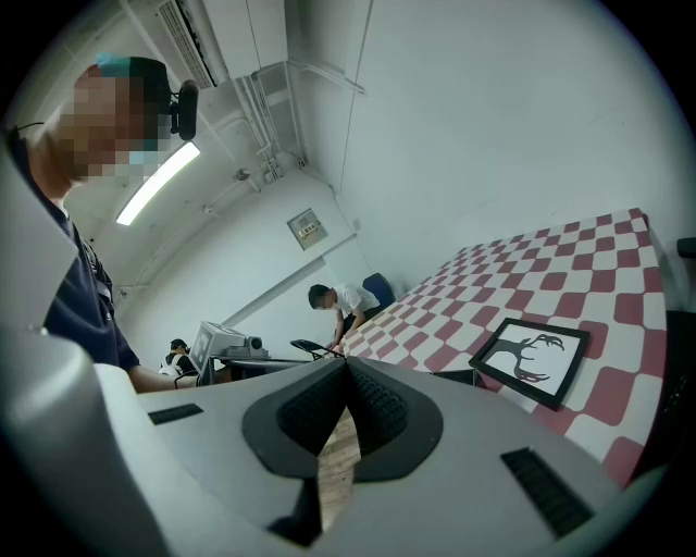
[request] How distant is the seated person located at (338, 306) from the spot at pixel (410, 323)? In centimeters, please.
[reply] 109 centimeters
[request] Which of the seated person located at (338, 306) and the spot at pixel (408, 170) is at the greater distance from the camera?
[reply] the seated person located at (338, 306)
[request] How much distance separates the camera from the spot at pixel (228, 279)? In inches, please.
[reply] 93 inches
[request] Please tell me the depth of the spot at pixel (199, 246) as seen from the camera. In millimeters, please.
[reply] 2285 millimeters
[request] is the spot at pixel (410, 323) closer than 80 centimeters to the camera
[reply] yep
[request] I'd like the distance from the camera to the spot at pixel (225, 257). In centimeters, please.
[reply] 236 centimeters
